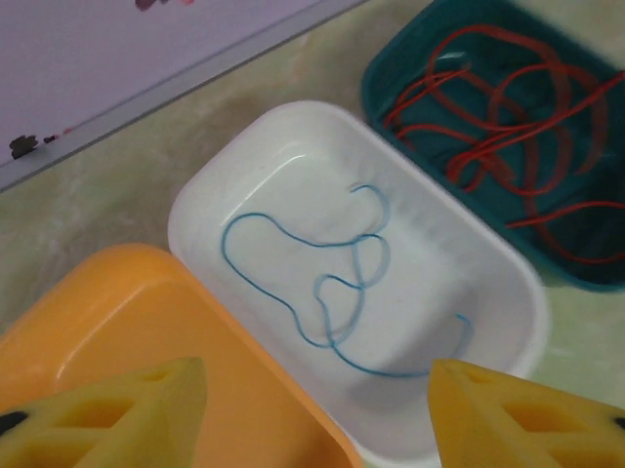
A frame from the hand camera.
<question>Could you tell me how far to the left or right the orange tub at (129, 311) is from the fingers?</question>
<answer>The lateral offset of the orange tub from the gripper fingertips is 5.9 inches to the left.</answer>
<question>Is the gripper going to be short of the orange tub even after moving 3.2 inches in the direction it points? (Y/N)</question>
<answer>Y</answer>
<question>Measure how far the teal bin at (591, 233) is from the gripper's fingertips.</question>
<answer>The straight-line distance between the gripper tips and the teal bin is 12.5 inches.</answer>
